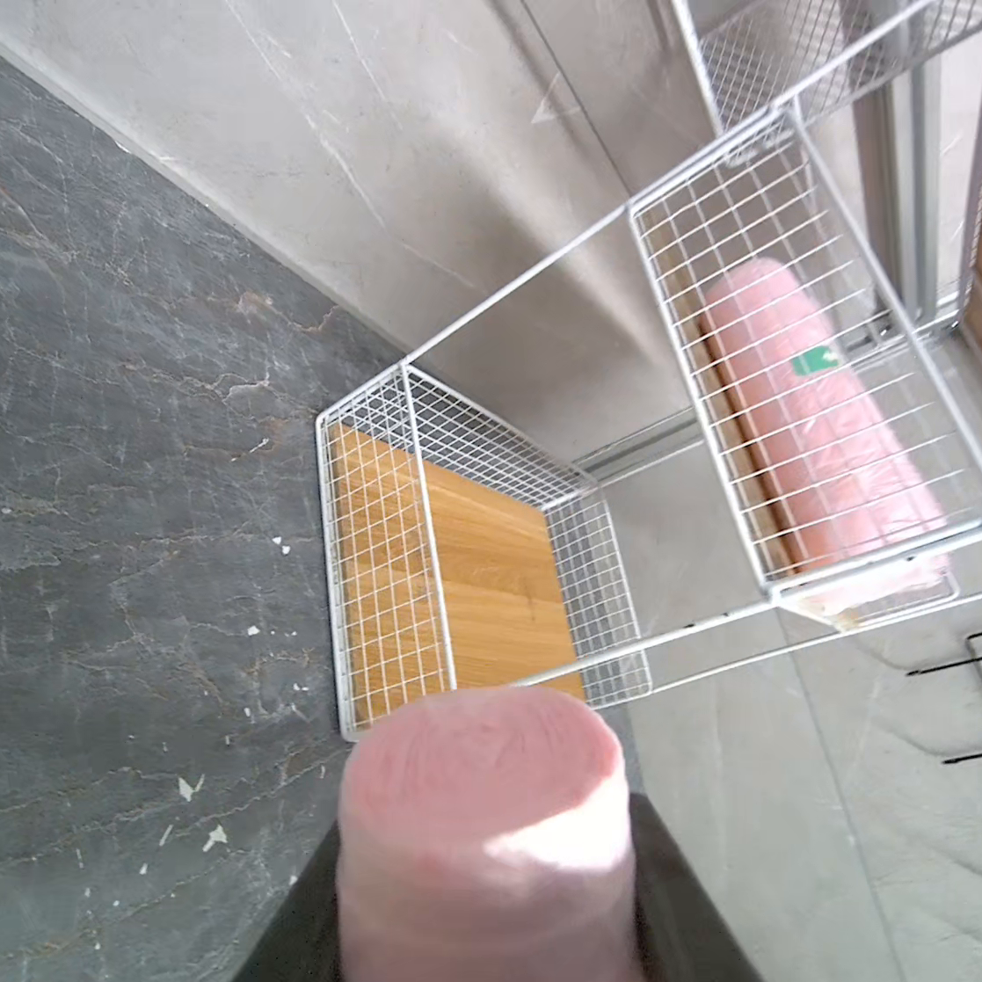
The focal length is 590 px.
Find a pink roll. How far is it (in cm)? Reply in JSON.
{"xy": [484, 873], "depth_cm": 6.4}
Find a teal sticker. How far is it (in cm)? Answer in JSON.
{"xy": [812, 360], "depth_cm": 24.8}
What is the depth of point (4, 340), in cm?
25.8
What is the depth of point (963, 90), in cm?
40.9
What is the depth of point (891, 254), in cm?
56.2
